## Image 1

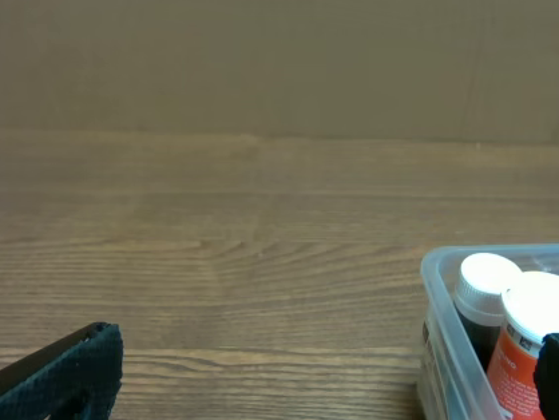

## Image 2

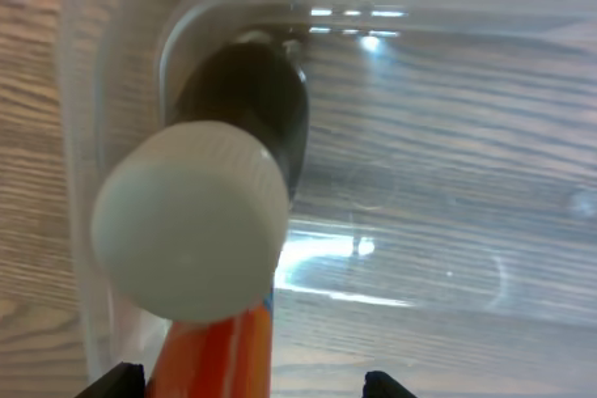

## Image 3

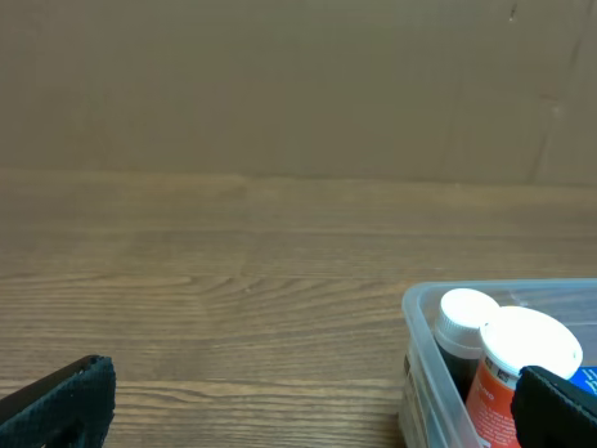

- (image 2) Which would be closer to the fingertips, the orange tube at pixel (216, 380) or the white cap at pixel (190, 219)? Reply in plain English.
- I'd say the orange tube.
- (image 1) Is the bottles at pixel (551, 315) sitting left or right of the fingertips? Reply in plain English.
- Easy: right.
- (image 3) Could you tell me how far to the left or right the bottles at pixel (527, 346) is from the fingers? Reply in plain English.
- Roughly 77 millimeters right.
